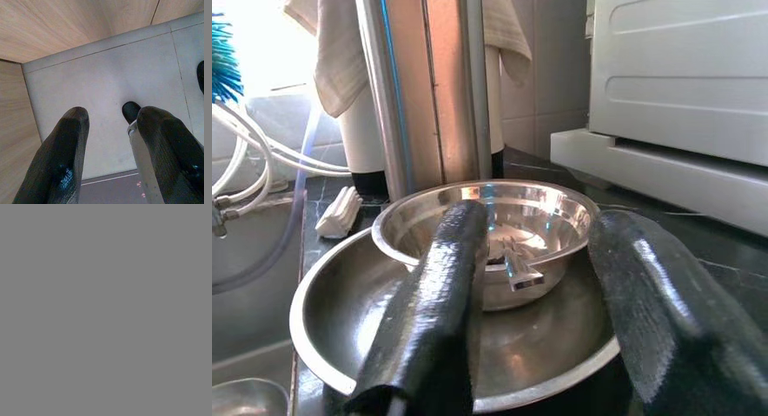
- sensor-to-point column 319, row 164 distance (cm): 46
- which nearer point column 739, row 45 vs point column 404, row 199: point column 404, row 199
- Euclidean point column 404, row 199–point column 472, row 265 (cm): 21
- farther item, point column 472, row 265 vs point column 324, row 145: point column 324, row 145
- greater camera distance (point column 343, row 199, point column 755, row 234): point column 343, row 199
- point column 343, row 199 distance from point column 755, row 234 (cm): 39
